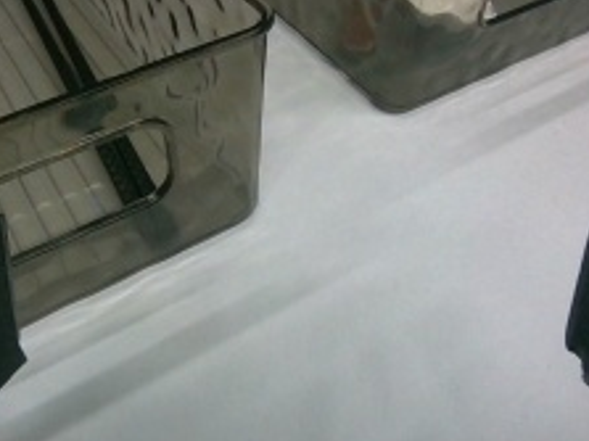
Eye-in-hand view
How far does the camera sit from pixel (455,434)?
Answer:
6.4 in
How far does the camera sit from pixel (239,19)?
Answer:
6.3 in
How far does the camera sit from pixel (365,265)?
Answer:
7.7 in
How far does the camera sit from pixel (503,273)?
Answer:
7.8 in
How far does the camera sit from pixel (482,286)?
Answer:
7.6 in
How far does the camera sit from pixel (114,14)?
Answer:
9.9 in
